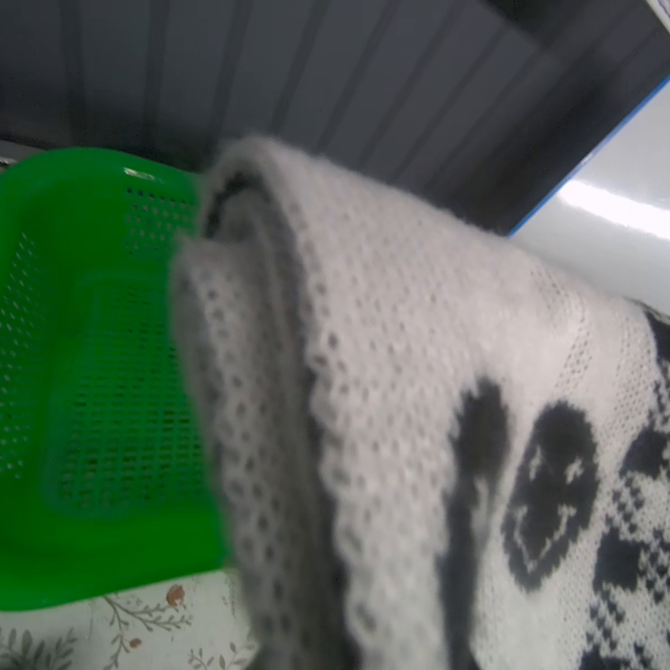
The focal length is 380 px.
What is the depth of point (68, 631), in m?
0.233
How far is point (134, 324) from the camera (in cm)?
31.6
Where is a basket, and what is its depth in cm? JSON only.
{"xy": [49, 501], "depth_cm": 24.7}
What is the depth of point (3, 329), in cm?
21.8
